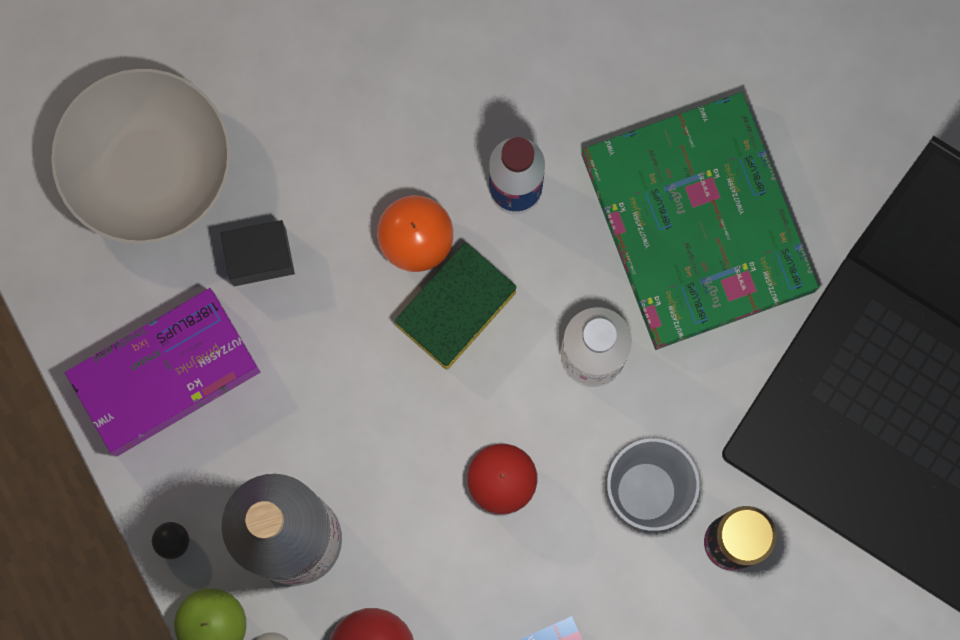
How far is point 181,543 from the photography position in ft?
6.90

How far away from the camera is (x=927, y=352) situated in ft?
7.04

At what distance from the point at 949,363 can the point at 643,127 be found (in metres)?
0.37

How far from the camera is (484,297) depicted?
213.3 centimetres

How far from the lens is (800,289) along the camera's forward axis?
2.14 m

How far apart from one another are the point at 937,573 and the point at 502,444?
430 millimetres

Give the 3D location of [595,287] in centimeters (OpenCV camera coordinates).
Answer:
(11.2, -3.2, 216.9)

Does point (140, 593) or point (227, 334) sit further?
point (140, 593)

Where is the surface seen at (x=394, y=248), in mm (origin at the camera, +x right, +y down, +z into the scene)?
(-81, -68, 2116)

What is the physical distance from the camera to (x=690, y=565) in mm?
2128

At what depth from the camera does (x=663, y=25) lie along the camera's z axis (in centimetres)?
220.7

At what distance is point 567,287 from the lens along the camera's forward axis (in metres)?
2.17

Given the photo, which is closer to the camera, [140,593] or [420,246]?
[420,246]

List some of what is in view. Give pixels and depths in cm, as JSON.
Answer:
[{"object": "box", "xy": [162, 372], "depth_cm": 211.6}]

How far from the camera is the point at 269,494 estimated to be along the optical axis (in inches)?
73.56

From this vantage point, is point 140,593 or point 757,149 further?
point 140,593

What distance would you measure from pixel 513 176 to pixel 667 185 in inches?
7.11

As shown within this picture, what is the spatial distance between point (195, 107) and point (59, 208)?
0.547ft
